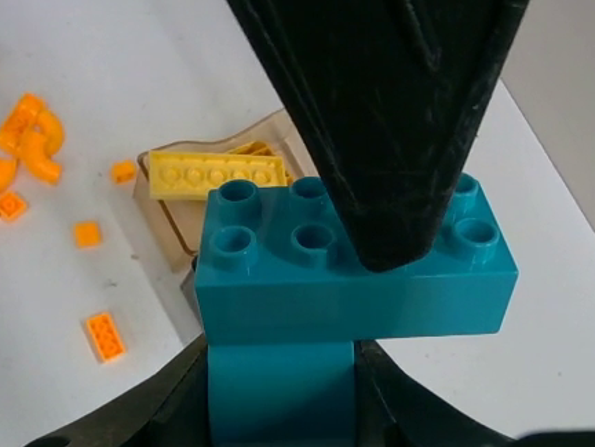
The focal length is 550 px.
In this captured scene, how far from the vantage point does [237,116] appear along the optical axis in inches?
19.51

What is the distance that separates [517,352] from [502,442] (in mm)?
509

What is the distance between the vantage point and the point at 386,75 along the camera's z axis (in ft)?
0.275

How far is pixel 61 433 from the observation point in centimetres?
7.9

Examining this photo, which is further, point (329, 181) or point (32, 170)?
point (32, 170)

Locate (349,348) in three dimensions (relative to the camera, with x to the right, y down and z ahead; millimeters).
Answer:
(11, 27, 117)

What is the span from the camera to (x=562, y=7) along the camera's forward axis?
57.3cm

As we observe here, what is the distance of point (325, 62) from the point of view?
0.082 meters

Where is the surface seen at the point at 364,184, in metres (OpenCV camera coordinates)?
(0.011, -0.006, 0.093)

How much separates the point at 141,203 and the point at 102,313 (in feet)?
0.306

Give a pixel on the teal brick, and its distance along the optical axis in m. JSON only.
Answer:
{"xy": [353, 287], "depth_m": 0.106}

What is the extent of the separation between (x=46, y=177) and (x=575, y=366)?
1.747ft

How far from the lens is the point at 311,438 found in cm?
11.7

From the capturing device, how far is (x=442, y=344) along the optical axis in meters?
0.499

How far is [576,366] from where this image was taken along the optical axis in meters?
0.556

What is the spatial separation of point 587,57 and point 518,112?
9.8 cm

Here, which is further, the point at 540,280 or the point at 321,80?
the point at 540,280

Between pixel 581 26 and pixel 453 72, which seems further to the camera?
pixel 581 26
